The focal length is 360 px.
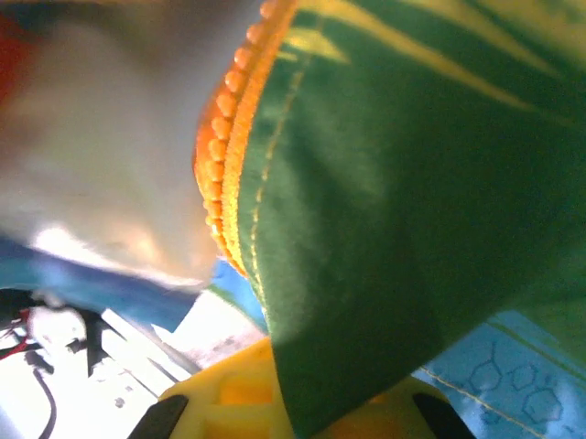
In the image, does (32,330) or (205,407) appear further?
(32,330)

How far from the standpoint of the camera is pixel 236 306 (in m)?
0.166

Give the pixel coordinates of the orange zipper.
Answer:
(224, 165)

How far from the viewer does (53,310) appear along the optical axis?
0.273 m

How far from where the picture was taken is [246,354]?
79mm

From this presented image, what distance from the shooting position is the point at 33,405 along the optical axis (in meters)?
0.377

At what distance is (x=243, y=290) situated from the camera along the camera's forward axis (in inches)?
6.31

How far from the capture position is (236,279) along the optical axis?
160 millimetres

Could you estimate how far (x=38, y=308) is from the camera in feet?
0.926

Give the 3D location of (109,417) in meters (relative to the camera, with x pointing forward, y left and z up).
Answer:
(0.277, 0.144, -0.152)

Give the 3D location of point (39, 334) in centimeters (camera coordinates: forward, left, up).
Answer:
(30.1, 21.6, -9.5)

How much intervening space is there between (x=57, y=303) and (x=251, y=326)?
18.9 centimetres

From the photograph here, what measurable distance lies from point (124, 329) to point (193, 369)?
0.196 ft

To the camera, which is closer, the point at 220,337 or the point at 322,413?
the point at 322,413

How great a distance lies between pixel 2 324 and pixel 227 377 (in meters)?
0.282

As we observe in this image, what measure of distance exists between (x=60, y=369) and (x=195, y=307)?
0.208 metres

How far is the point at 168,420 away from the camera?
5.6 centimetres
